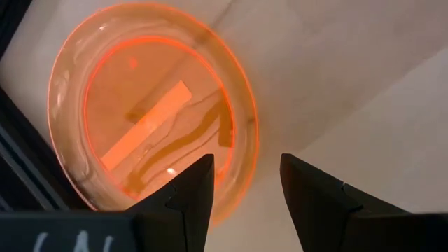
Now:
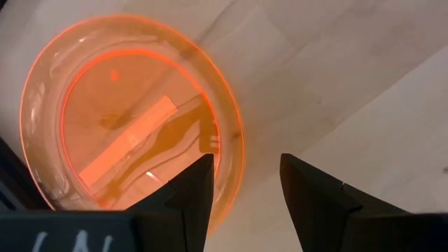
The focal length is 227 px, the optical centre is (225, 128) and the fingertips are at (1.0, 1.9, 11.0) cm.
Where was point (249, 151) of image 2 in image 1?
[263, 138]
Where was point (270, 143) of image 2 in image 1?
[285, 130]
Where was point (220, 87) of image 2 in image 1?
[235, 72]
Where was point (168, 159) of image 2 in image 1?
[184, 147]
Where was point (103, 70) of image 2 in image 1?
[122, 56]
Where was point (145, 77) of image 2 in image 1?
[162, 63]
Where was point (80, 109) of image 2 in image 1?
[101, 95]
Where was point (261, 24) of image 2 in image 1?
[276, 6]
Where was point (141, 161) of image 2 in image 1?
[158, 148]
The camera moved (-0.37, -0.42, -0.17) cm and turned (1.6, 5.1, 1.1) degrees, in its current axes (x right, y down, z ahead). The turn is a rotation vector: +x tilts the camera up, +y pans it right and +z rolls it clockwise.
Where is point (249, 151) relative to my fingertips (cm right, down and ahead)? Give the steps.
In image 1: (263, 138)
Lens distortion: small
Corrected for the turn = (263, 138) rotated by (-1.6, -5.1, -1.1) degrees = (243, 144)
Shift in y = 144 − 151 = -7 px, too small to triangulate
Depth by eye ≈ 14.3 cm
Right of the camera = (x − centre x) × depth / focal length = (249 − 225) × 14.3 / 227 = 1.5 cm
Down from the camera = (y − centre y) × depth / focal length = (151 − 128) × 14.3 / 227 = 1.4 cm
Offset = (right, down, depth) − fingertips = (1.5, 1.4, 14.3) − (1.0, 1.9, 11.0) = (0.5, -0.5, 3.3) cm
Between the fingers? no
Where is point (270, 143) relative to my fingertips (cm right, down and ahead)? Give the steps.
In image 1: (285, 130)
Lens distortion: small
Corrected for the turn = (285, 130) rotated by (-1.6, -5.1, -1.1) degrees = (264, 135)
Shift in y = 135 − 143 = -8 px, too small to triangulate
Depth by eye ≈ 13.9 cm
Right of the camera = (x − centre x) × depth / focal length = (270 − 225) × 13.9 / 227 = 2.8 cm
Down from the camera = (y − centre y) × depth / focal length = (143 − 128) × 13.9 / 227 = 0.9 cm
Offset = (right, down, depth) − fingertips = (2.8, 0.9, 13.9) − (1.0, 1.9, 11.0) = (1.8, -1.0, 2.9) cm
Between the fingers? no
